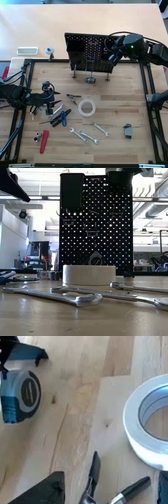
**Which lies at the greater depth: pixel (39, 413) or pixel (126, 427)?**
pixel (39, 413)

**Please tell me whether pixel (30, 361) or pixel (134, 432) is farther from the camera.**
pixel (30, 361)

**Quick one: depth of pixel (24, 477) (mm)?**
361

**How far into the scene is pixel (137, 474), counting from the camera (mm)?**
315

**What's the camera depth reading for pixel (156, 475) (mm)?**
307

**What is the Euclidean distance between pixel (134, 432) and pixel (126, 427) (mm)?**
12

**Let me check the distance from pixel (39, 413) to pixel (24, 477). Measure in mm.**
105

